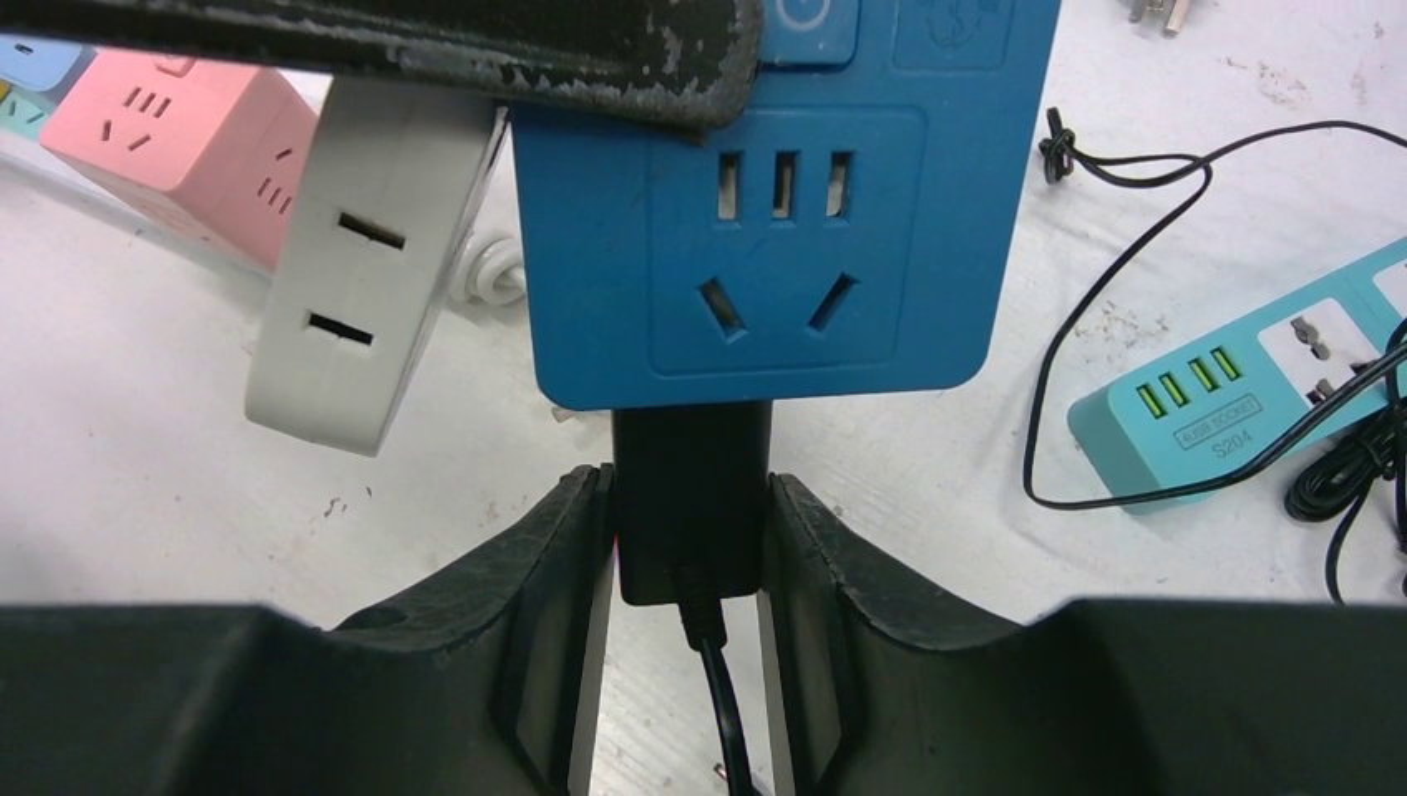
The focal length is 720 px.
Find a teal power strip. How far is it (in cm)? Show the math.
Position in the image: (1175, 423)
Edges: (1233, 323), (1285, 428)
Size in the image = √((1285 - 1233)² + (428 - 323)²) = 117 px
Actual size ≈ 4.0 cm
Depth = focal length · actual size / size in the image = 720 · 4.0 / 117 = 24.6 cm
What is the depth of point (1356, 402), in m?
0.246
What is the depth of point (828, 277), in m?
0.084
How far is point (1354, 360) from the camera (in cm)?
25.1
